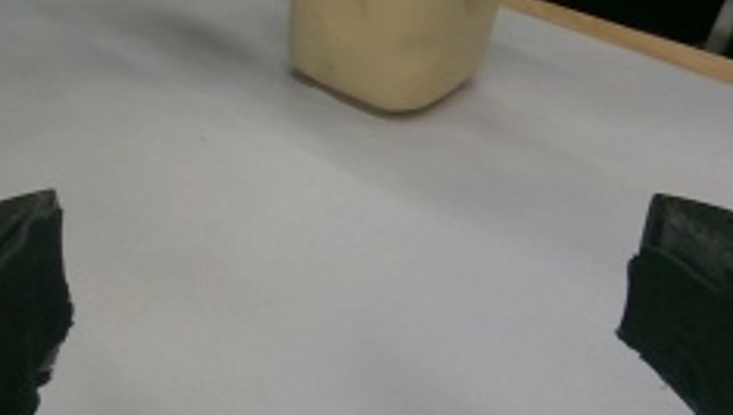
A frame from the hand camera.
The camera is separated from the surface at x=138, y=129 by 29.3 cm.
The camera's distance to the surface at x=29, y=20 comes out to 36.7 cm.
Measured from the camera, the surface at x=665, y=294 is 8.6 cm away.
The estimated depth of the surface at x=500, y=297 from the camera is 24.0 cm.
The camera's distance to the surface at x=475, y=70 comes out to 35.2 cm.
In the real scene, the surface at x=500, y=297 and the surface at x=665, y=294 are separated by 15.6 cm, point to point.
